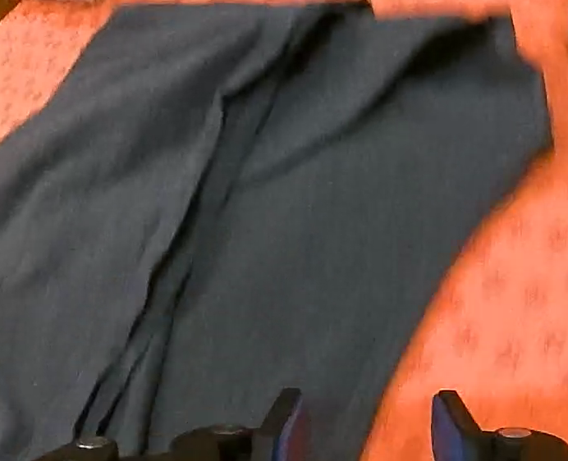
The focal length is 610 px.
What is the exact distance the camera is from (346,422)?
0.224 meters

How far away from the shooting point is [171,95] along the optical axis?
1.074 feet

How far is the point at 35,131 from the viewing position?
354 mm

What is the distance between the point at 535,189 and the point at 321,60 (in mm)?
144

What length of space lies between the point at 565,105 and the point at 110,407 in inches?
10.32

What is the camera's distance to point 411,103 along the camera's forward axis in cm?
30.3

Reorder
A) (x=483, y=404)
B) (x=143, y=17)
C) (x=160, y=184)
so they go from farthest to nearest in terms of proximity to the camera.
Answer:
1. (x=143, y=17)
2. (x=160, y=184)
3. (x=483, y=404)

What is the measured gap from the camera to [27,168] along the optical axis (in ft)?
1.120

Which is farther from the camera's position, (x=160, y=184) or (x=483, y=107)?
(x=160, y=184)

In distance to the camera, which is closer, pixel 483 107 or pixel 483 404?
pixel 483 404

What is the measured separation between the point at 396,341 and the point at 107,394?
0.130 metres

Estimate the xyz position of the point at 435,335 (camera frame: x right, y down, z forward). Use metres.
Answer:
(0.060, 0.042, 0.235)

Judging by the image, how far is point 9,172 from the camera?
1.128ft

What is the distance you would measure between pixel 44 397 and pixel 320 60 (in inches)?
9.10

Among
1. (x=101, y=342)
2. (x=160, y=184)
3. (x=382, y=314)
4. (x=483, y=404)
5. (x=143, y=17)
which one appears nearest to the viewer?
(x=483, y=404)

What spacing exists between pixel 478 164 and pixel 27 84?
39.3cm

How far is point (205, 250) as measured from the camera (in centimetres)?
29.8

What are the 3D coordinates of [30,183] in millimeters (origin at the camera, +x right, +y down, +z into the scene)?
(-151, -29, 341)

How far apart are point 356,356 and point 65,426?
13.5 centimetres

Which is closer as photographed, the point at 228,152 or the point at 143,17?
the point at 228,152

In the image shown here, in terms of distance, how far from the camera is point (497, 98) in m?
0.280

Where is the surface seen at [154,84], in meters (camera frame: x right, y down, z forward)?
(-0.074, -0.082, 0.332)

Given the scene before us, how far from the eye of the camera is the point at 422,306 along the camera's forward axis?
0.243 m
